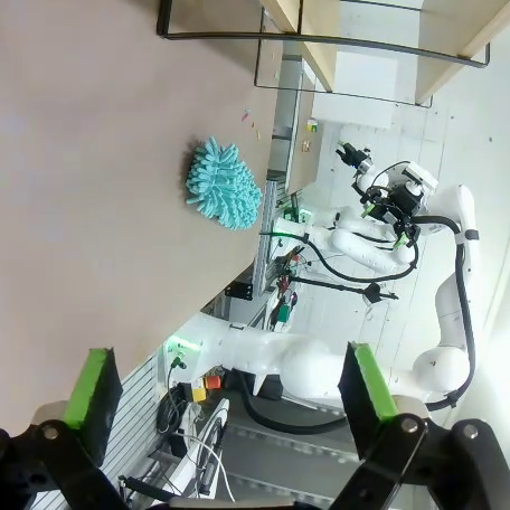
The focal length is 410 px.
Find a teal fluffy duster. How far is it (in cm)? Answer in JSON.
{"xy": [219, 180], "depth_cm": 61.6}
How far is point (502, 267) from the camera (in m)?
2.347
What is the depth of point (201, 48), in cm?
53.5
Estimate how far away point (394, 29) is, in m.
2.159
